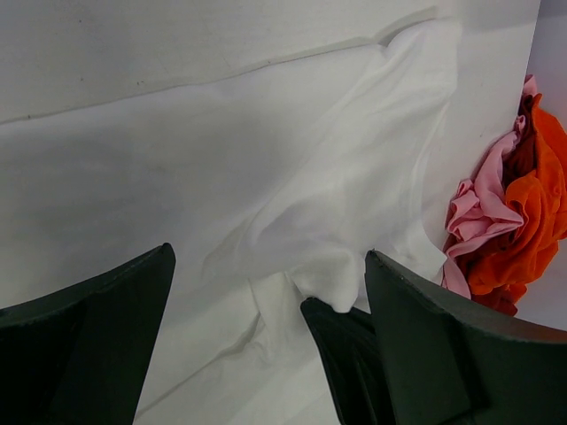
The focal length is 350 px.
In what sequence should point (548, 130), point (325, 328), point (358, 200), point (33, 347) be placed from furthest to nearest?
point (548, 130)
point (358, 200)
point (325, 328)
point (33, 347)

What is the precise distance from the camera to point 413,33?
23.8 centimetres

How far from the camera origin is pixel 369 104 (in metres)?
0.234

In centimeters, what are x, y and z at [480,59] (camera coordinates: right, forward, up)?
(20.6, 35.5, 16.1)

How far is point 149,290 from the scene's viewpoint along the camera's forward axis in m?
0.123

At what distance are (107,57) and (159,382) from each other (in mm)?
168

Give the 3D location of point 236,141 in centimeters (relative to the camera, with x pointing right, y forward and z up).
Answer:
(-2.4, 18.2, 3.9)

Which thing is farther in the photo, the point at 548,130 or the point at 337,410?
the point at 548,130

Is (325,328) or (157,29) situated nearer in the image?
(157,29)

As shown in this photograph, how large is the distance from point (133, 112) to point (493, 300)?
0.529 metres

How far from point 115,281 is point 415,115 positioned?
24.4 centimetres

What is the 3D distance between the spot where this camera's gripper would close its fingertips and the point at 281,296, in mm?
100

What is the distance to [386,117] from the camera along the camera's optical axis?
0.249 m

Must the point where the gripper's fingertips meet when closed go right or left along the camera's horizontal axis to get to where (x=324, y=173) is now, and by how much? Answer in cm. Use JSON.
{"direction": "right", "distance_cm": 3.4}

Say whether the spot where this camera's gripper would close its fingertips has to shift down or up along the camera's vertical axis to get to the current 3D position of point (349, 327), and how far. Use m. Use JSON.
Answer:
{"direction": "down", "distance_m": 0.047}

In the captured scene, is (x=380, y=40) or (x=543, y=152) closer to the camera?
(x=380, y=40)

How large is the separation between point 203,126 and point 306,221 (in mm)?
101

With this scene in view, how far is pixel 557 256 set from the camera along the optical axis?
0.610 m

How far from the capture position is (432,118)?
0.301 m

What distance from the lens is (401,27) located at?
9.93 inches

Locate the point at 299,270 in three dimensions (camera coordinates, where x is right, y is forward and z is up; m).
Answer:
(0.012, 0.242, -0.039)

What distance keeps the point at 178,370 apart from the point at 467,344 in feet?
0.588

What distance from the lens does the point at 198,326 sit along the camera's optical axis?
202 millimetres

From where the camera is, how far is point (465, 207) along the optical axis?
404mm

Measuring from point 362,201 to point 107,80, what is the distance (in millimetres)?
198

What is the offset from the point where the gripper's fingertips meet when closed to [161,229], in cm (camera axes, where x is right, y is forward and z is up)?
(-5.3, 1.9, 1.0)

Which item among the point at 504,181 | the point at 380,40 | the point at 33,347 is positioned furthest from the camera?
the point at 504,181
